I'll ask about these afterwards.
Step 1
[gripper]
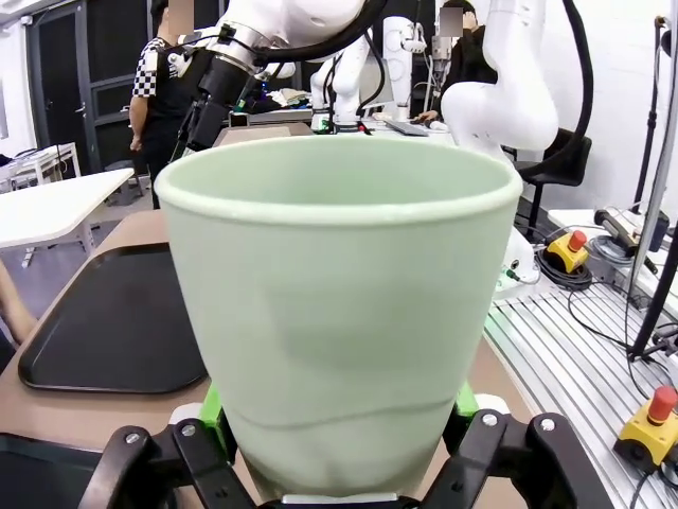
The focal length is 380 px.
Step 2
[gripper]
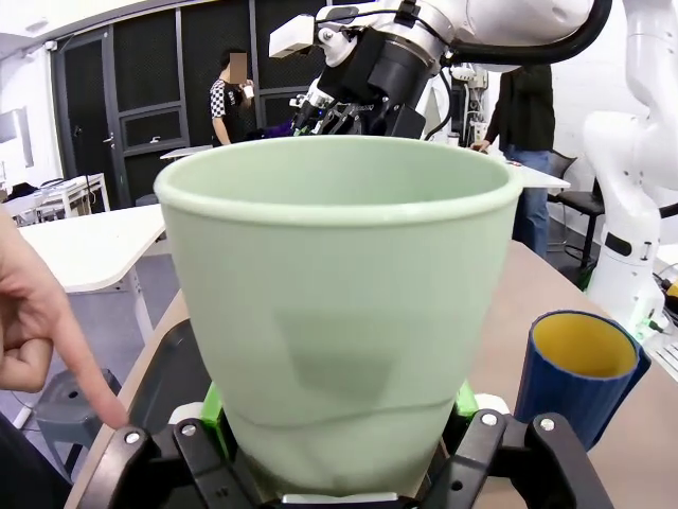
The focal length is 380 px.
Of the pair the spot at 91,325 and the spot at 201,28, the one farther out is the spot at 201,28.
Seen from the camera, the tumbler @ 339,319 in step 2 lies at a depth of 0.063 meters.
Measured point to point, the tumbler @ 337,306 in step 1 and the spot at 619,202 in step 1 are 3.087 meters apart.
